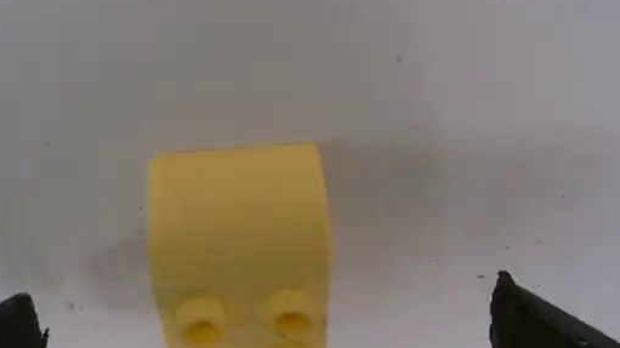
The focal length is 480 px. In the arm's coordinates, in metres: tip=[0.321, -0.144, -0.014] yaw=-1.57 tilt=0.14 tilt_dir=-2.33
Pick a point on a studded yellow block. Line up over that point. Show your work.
Studded yellow block: pixel (240, 255)
Spot straight below the gripper: (266, 315)
Offset right in the picture ≈ -0.004 m
Offset up in the picture ≈ 0.022 m
Picture right, in the arm's axes = (cos(yaw), sin(yaw)) = (cos(-1.57), sin(-1.57)) = (0.001, -1.000)
Picture up, in the arm's axes = (-sin(yaw), cos(yaw)) = (1.000, 0.001)
Move = offset right * picture right + offset up * picture up = -0.004 * (0.001, -1.000) + 0.022 * (1.000, 0.001) = (0.022, 0.004) m
Goal = tip + move = (0.321, -0.144) + (0.022, 0.004) = (0.343, -0.140) m
Length of the move = sqrt(0.022^2 + 0.004^2) = 0.022 m
Lined up before moving (within 0.02 m)? 0.022 >= 0.02, so no
